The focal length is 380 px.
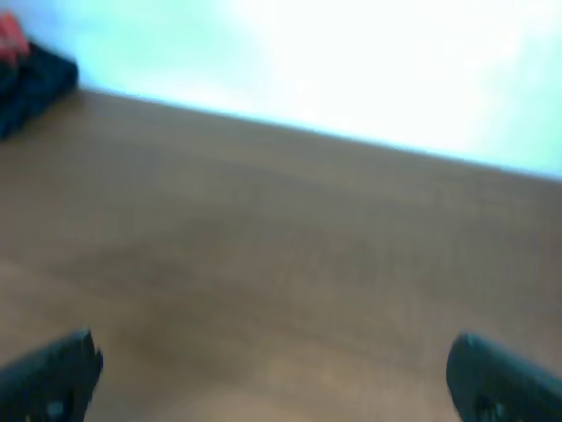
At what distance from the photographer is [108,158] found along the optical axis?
0.580m

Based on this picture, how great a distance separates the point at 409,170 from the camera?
0.599 m

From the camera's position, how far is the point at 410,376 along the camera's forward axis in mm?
347

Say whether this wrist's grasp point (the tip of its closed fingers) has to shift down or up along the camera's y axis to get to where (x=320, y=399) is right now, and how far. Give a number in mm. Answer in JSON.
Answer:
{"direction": "down", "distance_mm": 128}

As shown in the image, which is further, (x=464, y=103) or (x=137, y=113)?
(x=137, y=113)

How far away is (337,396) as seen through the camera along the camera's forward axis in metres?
0.329

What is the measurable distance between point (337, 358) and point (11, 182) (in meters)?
0.500

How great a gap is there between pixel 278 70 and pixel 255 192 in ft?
0.783

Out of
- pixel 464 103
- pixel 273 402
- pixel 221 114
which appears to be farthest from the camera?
pixel 221 114

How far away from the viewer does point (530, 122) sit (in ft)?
1.904

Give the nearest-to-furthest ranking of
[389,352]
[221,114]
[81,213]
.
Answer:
[389,352], [81,213], [221,114]

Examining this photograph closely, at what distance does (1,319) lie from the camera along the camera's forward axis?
36.6 centimetres

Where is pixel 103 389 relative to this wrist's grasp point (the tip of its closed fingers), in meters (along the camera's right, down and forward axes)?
(-0.150, 0.119, 0.227)

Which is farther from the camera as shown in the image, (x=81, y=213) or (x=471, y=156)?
(x=471, y=156)

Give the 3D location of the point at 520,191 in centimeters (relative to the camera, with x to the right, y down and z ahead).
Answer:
(36.0, -2.9, 57.4)

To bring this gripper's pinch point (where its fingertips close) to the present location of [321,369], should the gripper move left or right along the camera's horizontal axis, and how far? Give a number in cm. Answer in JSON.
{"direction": "right", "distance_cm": 3.9}

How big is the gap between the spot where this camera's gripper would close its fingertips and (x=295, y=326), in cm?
29.6

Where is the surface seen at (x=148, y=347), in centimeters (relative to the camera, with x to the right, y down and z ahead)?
(-12.5, 12.8, 35.3)

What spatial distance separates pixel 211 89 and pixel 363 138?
29.3 centimetres

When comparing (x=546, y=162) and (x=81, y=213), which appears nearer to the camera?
(x=81, y=213)

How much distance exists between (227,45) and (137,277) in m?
0.424

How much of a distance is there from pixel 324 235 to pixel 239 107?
13.58 inches

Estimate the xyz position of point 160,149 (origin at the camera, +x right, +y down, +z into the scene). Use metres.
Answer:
(-0.193, -0.099, 0.608)

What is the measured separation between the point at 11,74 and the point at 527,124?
0.833 metres

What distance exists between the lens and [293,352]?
14.12 inches

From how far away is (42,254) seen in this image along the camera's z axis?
43.0cm

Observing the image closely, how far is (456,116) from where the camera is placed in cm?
60.7
